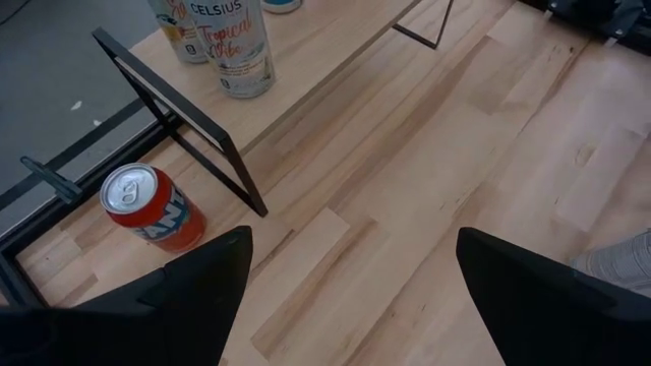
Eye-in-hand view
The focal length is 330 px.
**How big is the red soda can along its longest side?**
~4.9 inches

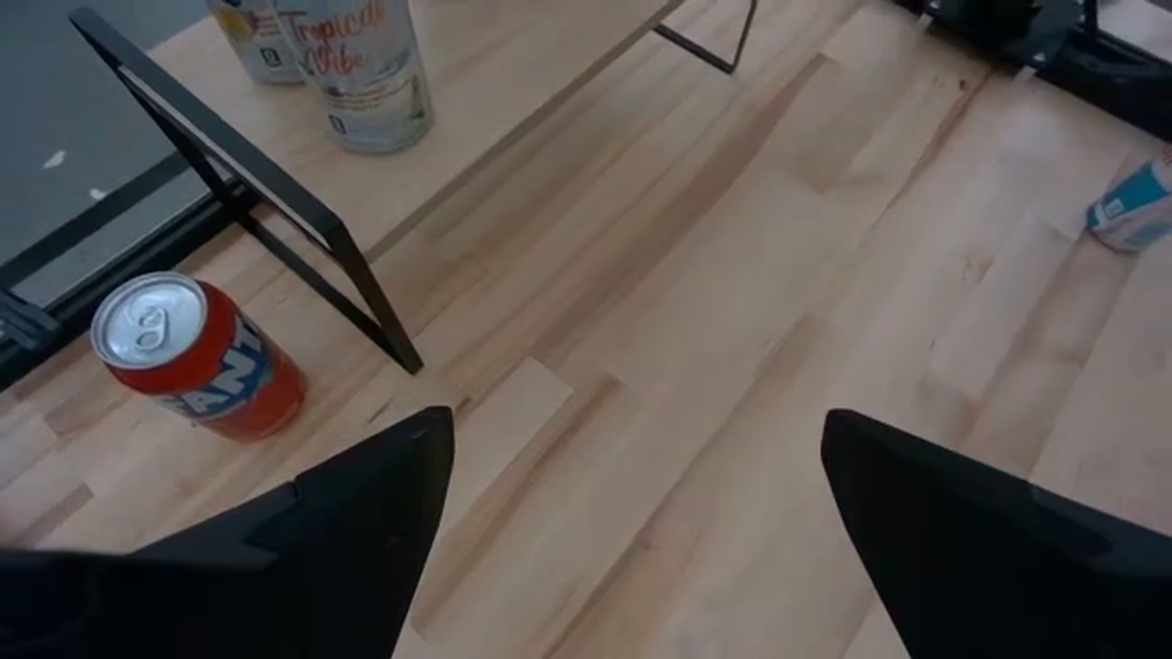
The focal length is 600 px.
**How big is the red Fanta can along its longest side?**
~5.0 inches

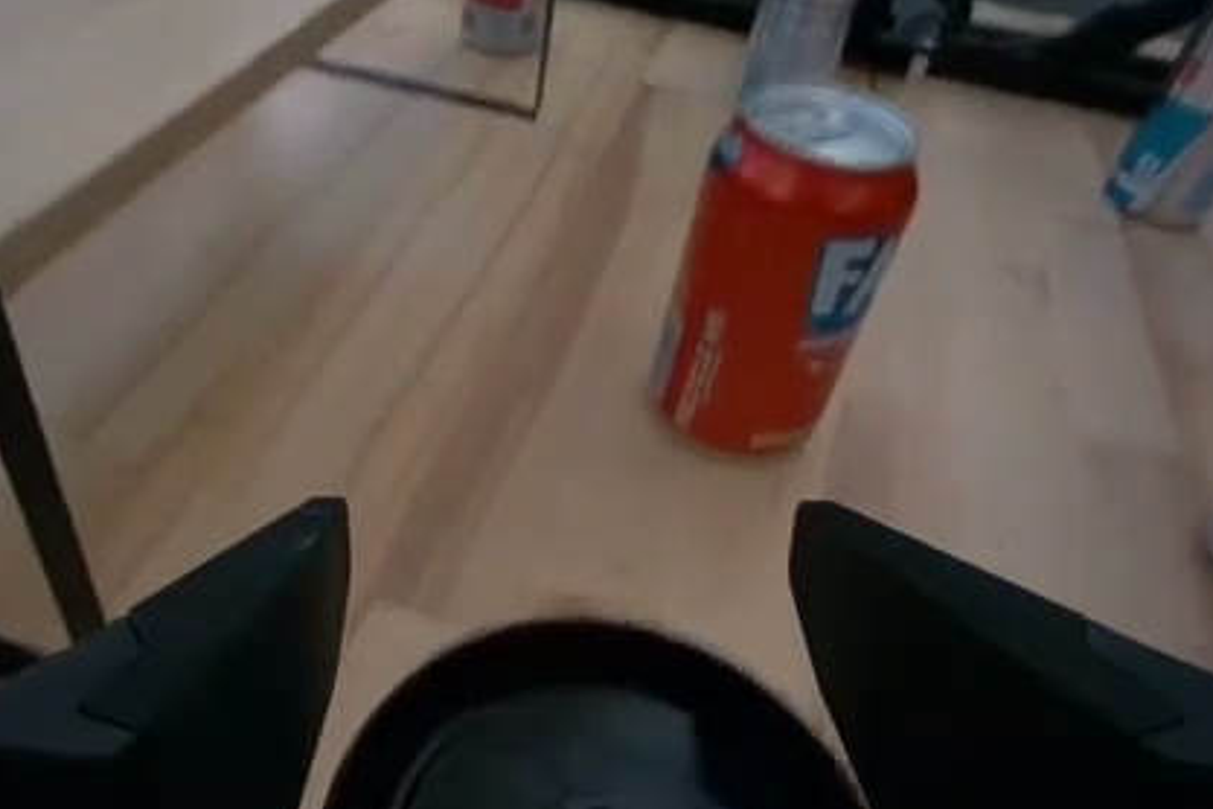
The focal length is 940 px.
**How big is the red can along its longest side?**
~5.1 inches

